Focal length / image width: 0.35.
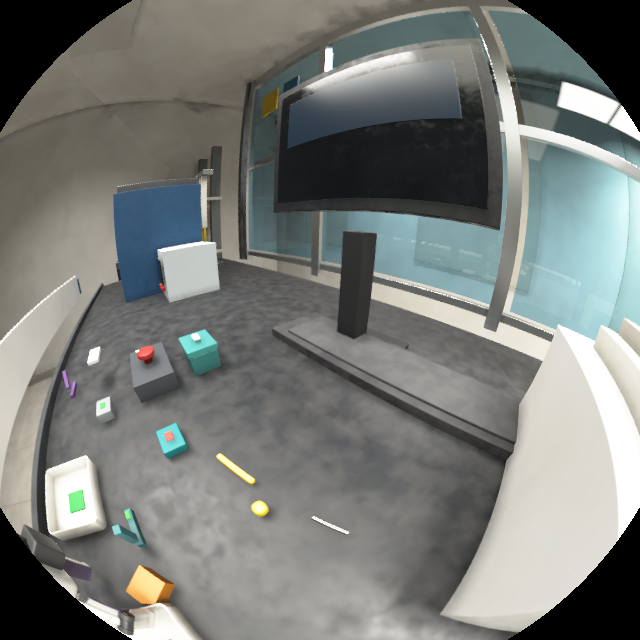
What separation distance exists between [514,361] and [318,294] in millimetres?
831

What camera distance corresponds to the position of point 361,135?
1.199 feet

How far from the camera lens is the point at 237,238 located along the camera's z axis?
2778 mm

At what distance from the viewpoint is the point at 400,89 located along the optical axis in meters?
0.258

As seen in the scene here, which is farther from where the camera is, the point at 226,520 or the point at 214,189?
the point at 214,189

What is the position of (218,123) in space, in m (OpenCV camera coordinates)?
(-1.305, -2.527, 1.869)

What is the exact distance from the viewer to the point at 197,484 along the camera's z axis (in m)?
0.225

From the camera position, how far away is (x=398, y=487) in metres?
0.242

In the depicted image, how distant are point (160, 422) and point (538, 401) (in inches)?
26.42

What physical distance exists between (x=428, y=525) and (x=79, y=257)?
310.3cm

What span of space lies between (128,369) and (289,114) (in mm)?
855

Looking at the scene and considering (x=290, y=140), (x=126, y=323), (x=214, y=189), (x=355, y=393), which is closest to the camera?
(x=355, y=393)

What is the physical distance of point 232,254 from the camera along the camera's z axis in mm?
2809

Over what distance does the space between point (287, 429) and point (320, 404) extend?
0.085 m

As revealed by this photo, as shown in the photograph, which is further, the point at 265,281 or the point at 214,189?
the point at 214,189

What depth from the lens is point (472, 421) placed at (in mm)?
304

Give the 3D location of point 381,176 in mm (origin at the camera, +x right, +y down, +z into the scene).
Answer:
(125, -291, 377)

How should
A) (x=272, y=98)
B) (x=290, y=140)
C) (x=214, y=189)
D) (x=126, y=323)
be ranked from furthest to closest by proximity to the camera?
(x=214, y=189) > (x=272, y=98) > (x=126, y=323) > (x=290, y=140)

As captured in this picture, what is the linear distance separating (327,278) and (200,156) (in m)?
2.302

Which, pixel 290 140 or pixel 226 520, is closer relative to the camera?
pixel 226 520

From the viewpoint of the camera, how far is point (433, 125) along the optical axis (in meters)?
0.261

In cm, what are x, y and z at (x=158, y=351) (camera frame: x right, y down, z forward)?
(-39.7, 7.7, 44.6)

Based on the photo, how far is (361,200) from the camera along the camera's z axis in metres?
0.432
